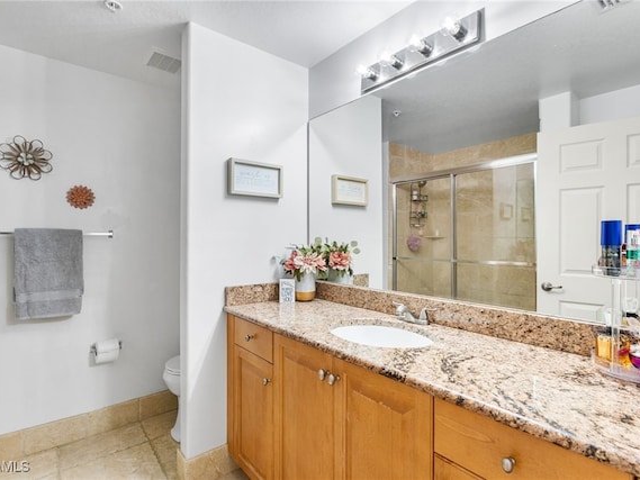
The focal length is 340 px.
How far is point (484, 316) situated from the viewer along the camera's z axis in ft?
4.48

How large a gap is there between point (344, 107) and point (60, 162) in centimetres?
179

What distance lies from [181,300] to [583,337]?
1726mm

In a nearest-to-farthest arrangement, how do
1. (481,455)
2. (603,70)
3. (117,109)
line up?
1. (481,455)
2. (603,70)
3. (117,109)

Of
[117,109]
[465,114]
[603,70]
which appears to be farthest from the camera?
[117,109]

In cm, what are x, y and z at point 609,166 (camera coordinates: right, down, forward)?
(93, -23, 112)

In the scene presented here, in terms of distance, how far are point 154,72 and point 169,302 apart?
1598 millimetres

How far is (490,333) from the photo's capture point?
52.8 inches

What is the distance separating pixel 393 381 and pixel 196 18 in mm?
1904

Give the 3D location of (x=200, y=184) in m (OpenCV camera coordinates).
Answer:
(-0.63, -0.29, 1.78)

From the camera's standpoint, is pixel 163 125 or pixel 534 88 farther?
pixel 163 125

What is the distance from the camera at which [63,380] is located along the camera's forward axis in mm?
2051

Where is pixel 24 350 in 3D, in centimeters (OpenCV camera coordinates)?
(-173, 64, 193)

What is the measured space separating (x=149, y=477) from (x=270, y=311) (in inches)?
43.6

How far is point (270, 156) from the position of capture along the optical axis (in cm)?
206

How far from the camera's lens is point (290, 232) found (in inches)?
84.9

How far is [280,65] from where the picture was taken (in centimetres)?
212

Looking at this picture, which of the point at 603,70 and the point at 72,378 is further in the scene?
the point at 72,378

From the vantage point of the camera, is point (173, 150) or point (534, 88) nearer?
point (534, 88)

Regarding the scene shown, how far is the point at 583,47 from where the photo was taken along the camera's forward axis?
3.96ft

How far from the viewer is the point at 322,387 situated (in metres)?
1.23

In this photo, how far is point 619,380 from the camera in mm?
916

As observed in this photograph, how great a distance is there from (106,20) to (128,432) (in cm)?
241
